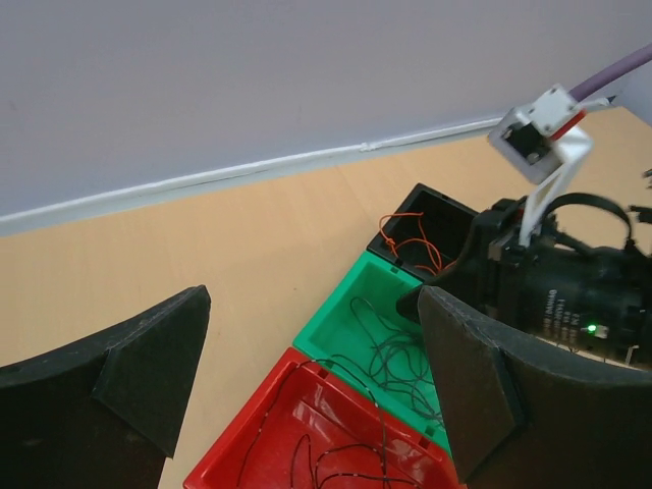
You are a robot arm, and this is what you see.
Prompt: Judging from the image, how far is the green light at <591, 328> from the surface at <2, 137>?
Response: 52 cm

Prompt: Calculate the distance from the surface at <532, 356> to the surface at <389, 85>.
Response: 52 cm

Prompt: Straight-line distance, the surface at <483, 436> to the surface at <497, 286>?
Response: 16 cm

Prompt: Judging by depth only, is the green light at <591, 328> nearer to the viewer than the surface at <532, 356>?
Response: No

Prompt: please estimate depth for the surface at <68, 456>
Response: 7 cm

